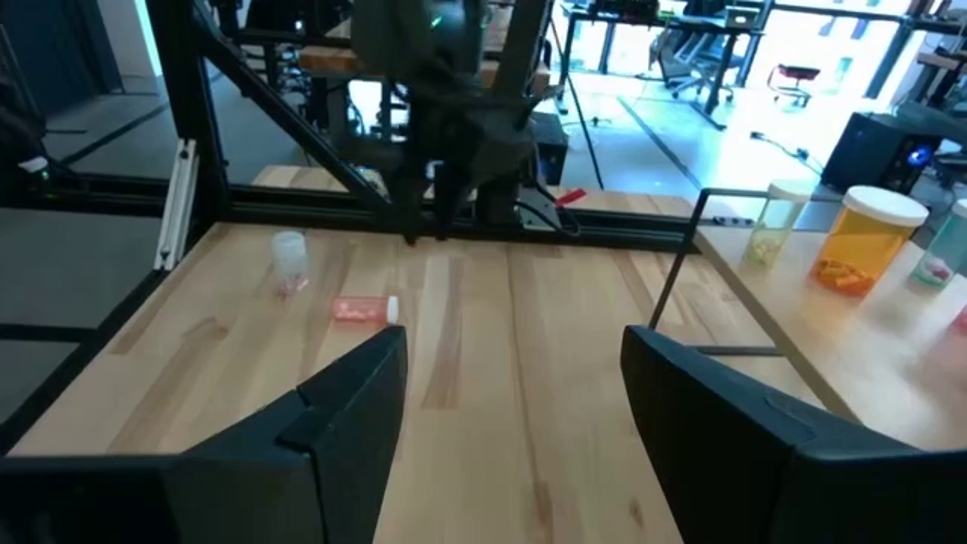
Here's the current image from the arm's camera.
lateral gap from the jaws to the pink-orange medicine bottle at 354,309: Left 0.14 meters.
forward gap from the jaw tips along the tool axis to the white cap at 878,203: 0.21 meters.
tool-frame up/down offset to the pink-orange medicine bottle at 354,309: Down 0.16 meters.
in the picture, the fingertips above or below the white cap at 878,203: Below.
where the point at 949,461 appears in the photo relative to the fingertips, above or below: Below.
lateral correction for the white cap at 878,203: Right.
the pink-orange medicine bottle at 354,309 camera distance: 0.50 meters.
